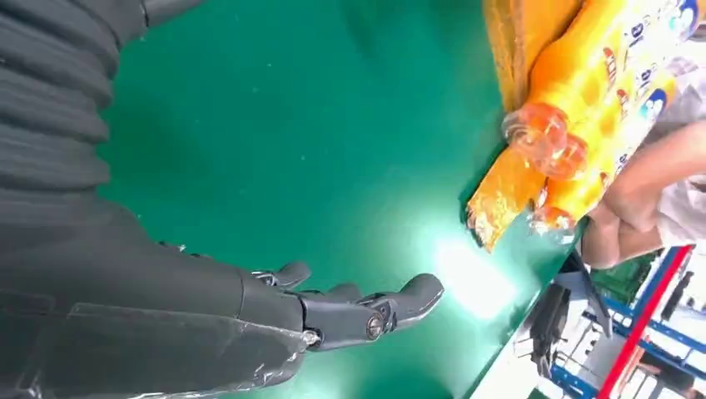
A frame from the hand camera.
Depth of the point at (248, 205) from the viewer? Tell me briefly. I'd estimate 23.3 cm.
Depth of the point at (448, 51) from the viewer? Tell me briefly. I'd estimate 29.9 cm.
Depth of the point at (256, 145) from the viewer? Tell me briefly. I'd estimate 22.1 cm.
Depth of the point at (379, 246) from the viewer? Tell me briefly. I'd estimate 33.8 cm.
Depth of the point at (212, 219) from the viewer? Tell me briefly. I'd estimate 22.1 cm.
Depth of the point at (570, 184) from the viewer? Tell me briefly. I'd estimate 48.0 cm.
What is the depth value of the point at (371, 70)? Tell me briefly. 25.6 cm.
